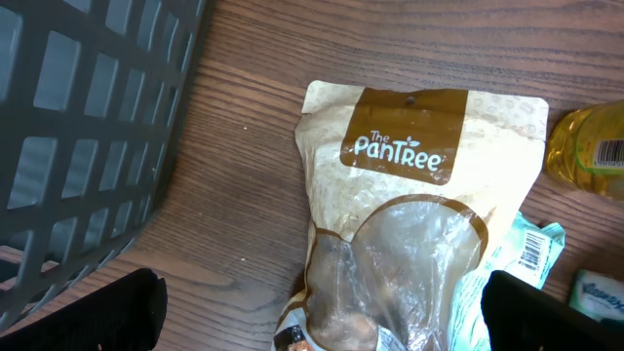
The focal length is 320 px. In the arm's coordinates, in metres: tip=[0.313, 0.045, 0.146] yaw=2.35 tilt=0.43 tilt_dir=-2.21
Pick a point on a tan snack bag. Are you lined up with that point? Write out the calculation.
Tan snack bag: at (423, 157)
Where the gripper would land: (323, 223)
Offset right in the image ≈ 0.061 m
Offset up in the image ≈ 0.044 m
Image right, in the arm's axes = (cos(yaw), sin(yaw)) = (cos(2.35), sin(2.35)) = (-0.703, 0.711)
Image up, in the arm's axes = (-sin(yaw), cos(yaw)) = (-0.711, -0.703)
Move = offset right × image right + offset up × image up = 0.061 × (-0.703, 0.711) + 0.044 × (-0.711, -0.703) = (-0.074, 0.012) m
Goal = tip + move = (0.313, 0.045) + (-0.074, 0.012) = (0.239, 0.057) m
Length of the move = √((-0.074)² + 0.012²) = 0.075 m
Lined up (within 0.02 m)? 0.075 ≥ 0.02, so no
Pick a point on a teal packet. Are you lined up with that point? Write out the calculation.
Teal packet: at (525, 256)
Where the gripper would land: (323, 223)
Offset right in the image ≈ 0.139 m
Offset up in the image ≈ -0.023 m
Image right, in the arm's axes = (cos(yaw), sin(yaw)) = (cos(2.35), sin(2.35)) = (-0.703, 0.711)
Image up, in the arm's axes = (-sin(yaw), cos(yaw)) = (-0.711, -0.703)
Move = offset right × image right + offset up × image up = 0.139 × (-0.703, 0.711) + (-0.023) × (-0.711, -0.703) = (-0.081, 0.115) m
Goal = tip + move = (0.313, 0.045) + (-0.081, 0.115) = (0.232, 0.160) m
Length of the move = √((-0.081)² + 0.115²) = 0.141 m
Lined up (within 0.02 m)? 0.141 ≥ 0.02, so no
